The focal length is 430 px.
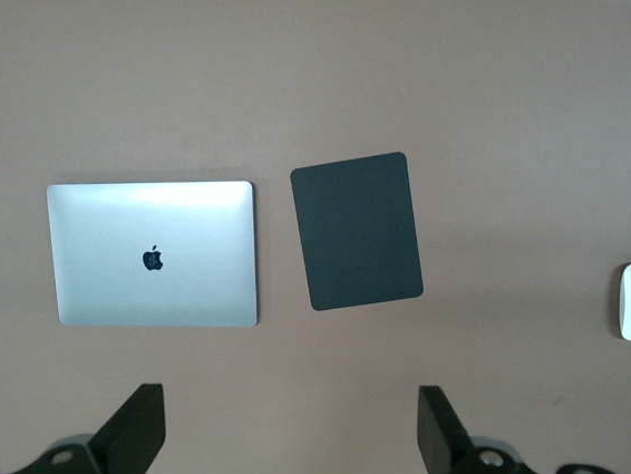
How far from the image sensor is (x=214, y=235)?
0.622 metres

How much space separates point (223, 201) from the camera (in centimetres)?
61.6

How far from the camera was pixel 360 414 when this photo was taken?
65.0 cm

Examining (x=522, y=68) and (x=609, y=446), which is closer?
(x=522, y=68)

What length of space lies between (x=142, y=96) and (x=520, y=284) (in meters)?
0.605

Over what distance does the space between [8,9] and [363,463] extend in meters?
0.844

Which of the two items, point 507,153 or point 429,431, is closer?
point 429,431

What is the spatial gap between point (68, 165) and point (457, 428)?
0.672m

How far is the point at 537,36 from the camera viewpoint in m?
0.581

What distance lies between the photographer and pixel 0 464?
0.691 metres

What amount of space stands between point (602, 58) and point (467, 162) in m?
0.223

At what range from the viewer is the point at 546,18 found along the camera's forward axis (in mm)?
578

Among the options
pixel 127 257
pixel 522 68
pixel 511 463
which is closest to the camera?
pixel 511 463

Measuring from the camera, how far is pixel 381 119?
1.977 ft

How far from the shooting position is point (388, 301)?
0.628 meters

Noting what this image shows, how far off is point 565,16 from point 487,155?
0.679 ft

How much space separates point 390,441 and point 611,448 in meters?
0.330

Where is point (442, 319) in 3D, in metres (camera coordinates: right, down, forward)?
(0.185, 0.121, 0.628)

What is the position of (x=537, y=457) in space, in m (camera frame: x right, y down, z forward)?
(0.338, 0.336, 0.643)

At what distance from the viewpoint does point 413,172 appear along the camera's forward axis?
1.994ft

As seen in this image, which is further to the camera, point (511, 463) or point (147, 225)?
point (147, 225)

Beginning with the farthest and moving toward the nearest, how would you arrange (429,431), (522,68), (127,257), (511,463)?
(127,257), (522,68), (429,431), (511,463)

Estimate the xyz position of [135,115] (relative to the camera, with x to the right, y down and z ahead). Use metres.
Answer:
(-0.258, -0.174, 0.621)
